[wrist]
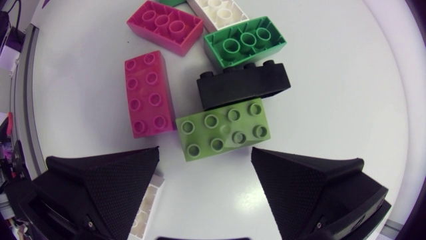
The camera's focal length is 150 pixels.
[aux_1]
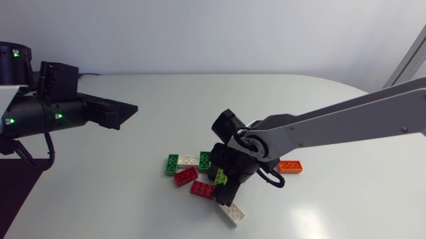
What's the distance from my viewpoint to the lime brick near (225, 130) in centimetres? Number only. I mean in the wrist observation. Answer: 10.1
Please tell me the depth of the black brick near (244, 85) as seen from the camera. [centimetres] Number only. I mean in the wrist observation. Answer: 9.4
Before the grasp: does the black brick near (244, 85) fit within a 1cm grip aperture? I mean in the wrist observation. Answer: No.
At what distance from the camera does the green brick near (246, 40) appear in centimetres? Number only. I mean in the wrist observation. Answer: 11.2
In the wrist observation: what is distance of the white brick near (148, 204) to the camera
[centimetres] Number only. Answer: 9.3
